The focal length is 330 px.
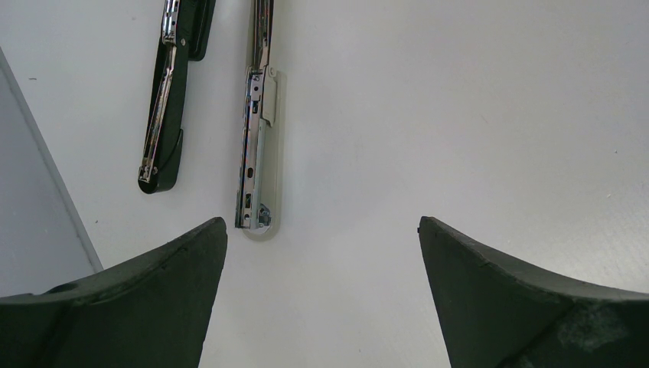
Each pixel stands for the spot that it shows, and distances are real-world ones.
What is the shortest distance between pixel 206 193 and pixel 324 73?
6.28 inches

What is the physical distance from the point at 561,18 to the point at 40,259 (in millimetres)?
550

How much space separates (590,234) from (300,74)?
259 millimetres

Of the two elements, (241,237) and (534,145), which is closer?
(534,145)

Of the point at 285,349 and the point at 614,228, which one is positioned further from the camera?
the point at 285,349

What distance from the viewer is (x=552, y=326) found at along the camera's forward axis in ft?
0.208

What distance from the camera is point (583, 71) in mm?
237

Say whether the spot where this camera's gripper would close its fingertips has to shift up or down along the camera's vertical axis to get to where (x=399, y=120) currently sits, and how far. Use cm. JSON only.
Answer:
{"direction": "up", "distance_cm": 7.2}

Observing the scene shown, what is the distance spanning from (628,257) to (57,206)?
581 mm

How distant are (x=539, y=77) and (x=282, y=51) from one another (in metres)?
0.211

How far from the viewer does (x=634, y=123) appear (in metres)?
0.228

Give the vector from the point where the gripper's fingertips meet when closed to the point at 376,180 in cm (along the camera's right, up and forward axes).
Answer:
(4.3, 2.3, 12.6)

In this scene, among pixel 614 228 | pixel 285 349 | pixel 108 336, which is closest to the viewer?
pixel 108 336

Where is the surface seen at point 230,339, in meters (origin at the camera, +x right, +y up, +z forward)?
(-0.091, -0.143, 0.309)

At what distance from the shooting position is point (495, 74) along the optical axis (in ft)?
0.829

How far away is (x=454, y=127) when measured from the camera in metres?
0.260

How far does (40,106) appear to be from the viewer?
1.259ft

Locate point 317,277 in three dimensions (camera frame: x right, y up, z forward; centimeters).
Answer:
(-0.8, -7.9, 28.7)

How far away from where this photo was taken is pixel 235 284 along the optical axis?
1.015 ft

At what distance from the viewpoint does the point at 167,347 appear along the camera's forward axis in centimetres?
9.3

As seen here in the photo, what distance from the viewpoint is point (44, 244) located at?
1.239 ft

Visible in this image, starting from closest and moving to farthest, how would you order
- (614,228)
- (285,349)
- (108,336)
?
(108,336) < (614,228) < (285,349)

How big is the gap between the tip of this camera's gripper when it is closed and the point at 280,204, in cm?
15.4

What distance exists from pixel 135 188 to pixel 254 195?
0.157m

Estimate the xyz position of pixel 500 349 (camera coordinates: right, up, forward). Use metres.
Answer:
(0.044, -0.041, 0.082)

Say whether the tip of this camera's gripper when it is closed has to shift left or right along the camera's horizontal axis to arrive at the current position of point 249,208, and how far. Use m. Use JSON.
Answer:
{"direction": "left", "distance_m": 0.063}

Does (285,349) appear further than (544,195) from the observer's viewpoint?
Yes
